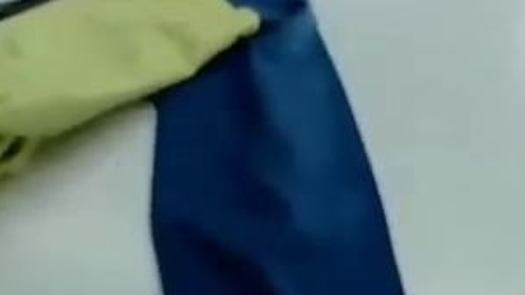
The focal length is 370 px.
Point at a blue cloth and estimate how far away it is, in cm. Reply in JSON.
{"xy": [271, 239], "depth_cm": 13.8}
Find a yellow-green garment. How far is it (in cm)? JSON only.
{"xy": [95, 50], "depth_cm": 21.4}
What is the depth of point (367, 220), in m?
0.153
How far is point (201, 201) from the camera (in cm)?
15.1
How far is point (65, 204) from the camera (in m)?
0.145
